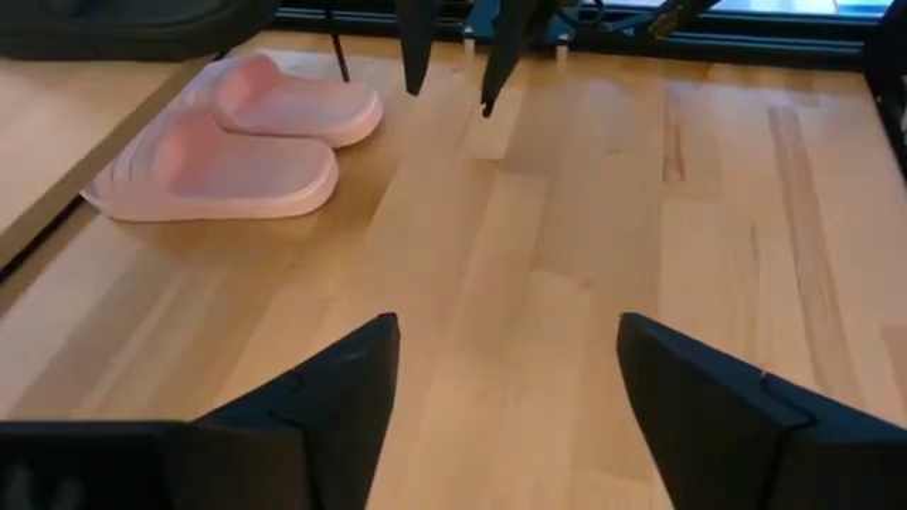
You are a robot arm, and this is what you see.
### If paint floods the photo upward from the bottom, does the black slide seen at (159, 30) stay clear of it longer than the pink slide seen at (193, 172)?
Yes

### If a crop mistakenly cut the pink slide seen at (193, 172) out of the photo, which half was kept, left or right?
Right

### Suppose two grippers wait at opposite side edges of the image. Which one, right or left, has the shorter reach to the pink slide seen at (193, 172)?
Left

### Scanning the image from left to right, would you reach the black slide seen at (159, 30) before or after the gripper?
Before

